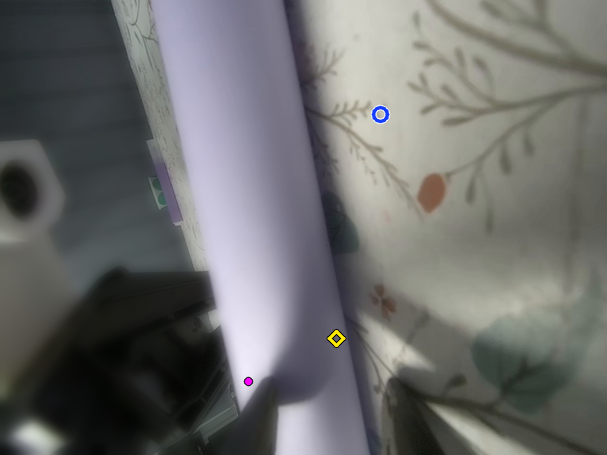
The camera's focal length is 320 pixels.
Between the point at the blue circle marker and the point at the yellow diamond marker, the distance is 61 millimetres.
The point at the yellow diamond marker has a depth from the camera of 95 millimetres.
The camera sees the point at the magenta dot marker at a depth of 95 millimetres.
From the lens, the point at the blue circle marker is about 64 millimetres away.
